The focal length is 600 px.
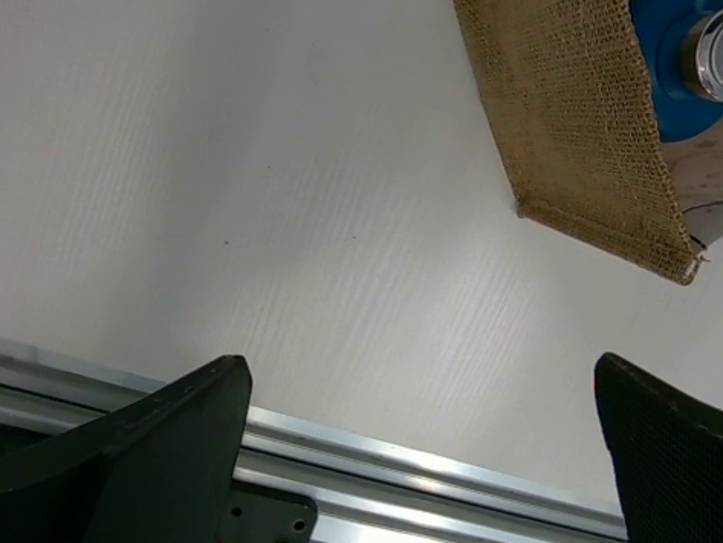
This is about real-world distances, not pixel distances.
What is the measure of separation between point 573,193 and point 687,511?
0.20 m

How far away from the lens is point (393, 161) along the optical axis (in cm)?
33.4

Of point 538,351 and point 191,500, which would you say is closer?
point 191,500

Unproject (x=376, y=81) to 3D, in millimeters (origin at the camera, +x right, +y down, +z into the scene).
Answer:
(9, -101, 322)

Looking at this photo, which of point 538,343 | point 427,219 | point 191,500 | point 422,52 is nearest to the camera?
point 191,500

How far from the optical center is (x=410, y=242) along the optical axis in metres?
0.35

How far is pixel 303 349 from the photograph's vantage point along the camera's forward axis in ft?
1.17

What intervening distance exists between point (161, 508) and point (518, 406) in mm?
315

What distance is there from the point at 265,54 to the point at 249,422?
0.694 feet

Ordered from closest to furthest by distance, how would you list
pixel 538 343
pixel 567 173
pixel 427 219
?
pixel 567 173 → pixel 427 219 → pixel 538 343

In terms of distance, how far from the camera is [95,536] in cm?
8.3

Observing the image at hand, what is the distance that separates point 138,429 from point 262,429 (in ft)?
0.93

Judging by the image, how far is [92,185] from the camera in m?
0.32

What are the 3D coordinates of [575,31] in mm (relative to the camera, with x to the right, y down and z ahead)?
(74, -83, 202)

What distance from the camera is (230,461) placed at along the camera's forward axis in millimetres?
138

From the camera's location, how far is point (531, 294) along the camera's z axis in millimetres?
363

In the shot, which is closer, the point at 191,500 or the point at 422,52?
the point at 191,500

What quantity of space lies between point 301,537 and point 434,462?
98 millimetres

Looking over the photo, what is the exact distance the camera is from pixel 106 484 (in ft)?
0.28

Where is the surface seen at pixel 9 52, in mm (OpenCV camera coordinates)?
(-167, -104, 302)

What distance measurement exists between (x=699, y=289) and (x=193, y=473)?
365 millimetres

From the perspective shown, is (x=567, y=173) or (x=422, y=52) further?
(x=422, y=52)

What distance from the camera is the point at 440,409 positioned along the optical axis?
377 mm
